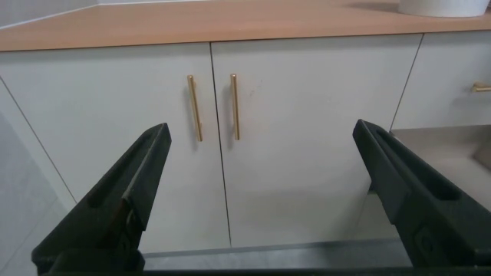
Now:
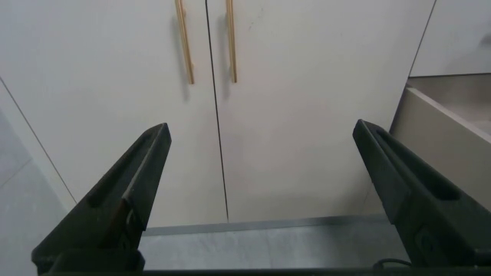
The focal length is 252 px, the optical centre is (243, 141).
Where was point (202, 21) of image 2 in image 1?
[209, 90]
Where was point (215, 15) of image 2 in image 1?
[221, 86]
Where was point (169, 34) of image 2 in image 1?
[181, 100]
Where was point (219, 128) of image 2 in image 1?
[223, 171]
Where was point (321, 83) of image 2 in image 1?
[314, 134]
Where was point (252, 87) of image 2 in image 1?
[253, 139]
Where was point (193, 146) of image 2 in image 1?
[200, 186]
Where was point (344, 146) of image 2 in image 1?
[335, 184]
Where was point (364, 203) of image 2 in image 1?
[355, 229]
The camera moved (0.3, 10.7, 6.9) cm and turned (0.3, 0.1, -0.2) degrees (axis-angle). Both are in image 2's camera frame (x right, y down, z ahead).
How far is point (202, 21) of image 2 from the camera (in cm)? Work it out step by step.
Same point in image 1: (209, 90)
Lens distortion: small
With the camera's turn undone = (209, 90) rotated by (-0.3, -0.1, 0.2) degrees = (209, 91)
Parallax in y = 91 - 21 = 70 px
Pixels from centre = 91 - 141 = -50 px
Depth = (focal length × move down - pixels from centre × move ahead) / parallax = (252 × 10.7 - (-50) × 6.9) / 70 = (2696.4 - (-345)) / 70 = 3041.4 / 70 = 43.4 cm
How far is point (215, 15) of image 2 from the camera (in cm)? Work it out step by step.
Same point in image 1: (221, 86)
Lens distortion: small
With the camera's turn undone = (221, 86) rotated by (-0.3, -0.1, 0.2) degrees = (221, 87)
Parallax in y = 87 - 15 = 72 px
Pixels from centre = 87 - 141 = -54 px
Depth = (focal length × move down - pixels from centre × move ahead) / parallax = (252 × 10.7 - (-54) × 6.9) / 72 = (2696.4 - (-372.6)) / 72 = 3069 / 72 = 42.6 cm
